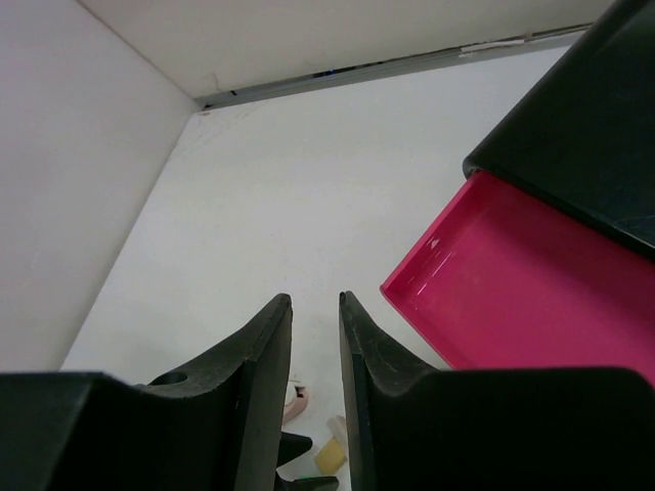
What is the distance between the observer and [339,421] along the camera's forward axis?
1.314ft

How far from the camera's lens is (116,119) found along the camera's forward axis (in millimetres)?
786

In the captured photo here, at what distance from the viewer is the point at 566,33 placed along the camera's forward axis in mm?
475

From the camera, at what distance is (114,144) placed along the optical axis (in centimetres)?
78.8

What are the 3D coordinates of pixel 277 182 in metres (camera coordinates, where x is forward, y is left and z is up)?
(0.630, 0.080, 0.103)

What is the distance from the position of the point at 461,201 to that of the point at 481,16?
38.0 cm

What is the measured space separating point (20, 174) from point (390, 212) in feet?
2.064

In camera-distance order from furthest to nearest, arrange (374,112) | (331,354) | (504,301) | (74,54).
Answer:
(74,54), (374,112), (331,354), (504,301)

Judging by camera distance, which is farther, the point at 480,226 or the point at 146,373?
the point at 146,373

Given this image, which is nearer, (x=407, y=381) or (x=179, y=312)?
(x=407, y=381)

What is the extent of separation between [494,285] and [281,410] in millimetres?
184

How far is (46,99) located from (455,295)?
0.769 metres

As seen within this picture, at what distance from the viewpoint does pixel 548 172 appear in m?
0.213

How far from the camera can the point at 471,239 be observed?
10.71 inches

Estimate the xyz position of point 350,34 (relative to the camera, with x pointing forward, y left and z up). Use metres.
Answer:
(0.606, -0.032, 0.323)

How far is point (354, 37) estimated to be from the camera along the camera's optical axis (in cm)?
60.9

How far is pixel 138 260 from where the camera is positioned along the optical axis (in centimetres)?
75.4
